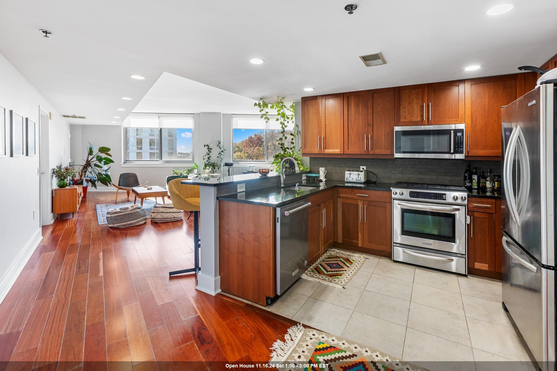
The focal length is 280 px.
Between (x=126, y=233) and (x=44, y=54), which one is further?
(x=126, y=233)

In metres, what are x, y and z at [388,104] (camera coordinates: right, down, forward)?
(1.45, -1.07, 3.67)

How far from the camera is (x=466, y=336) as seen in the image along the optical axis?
79.9 inches

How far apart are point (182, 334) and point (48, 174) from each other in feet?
16.4

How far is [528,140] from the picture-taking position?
179cm

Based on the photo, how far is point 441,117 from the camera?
336 centimetres

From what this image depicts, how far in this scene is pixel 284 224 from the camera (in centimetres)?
245

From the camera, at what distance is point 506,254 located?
2201 millimetres

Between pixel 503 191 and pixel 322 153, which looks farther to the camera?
pixel 322 153

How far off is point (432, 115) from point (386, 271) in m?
1.96

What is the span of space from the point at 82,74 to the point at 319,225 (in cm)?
338

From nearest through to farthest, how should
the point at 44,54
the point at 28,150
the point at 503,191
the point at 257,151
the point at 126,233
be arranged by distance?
the point at 503,191 → the point at 44,54 → the point at 28,150 → the point at 126,233 → the point at 257,151

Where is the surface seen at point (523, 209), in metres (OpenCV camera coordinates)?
(1.63, 0.16, 1.86)

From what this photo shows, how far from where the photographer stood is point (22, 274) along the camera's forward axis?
3.00 metres

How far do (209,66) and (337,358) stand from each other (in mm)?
2749

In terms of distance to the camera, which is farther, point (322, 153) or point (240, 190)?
point (322, 153)

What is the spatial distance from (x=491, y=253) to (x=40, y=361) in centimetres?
393

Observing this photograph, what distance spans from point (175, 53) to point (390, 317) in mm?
2910

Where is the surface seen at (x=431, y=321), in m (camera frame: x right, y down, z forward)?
(1.21, 1.08, 2.21)

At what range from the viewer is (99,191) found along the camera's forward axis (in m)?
8.95

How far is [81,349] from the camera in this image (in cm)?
186

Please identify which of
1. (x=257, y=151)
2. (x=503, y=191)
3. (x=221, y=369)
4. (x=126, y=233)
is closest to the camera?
(x=221, y=369)

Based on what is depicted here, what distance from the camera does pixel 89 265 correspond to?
10.8 ft
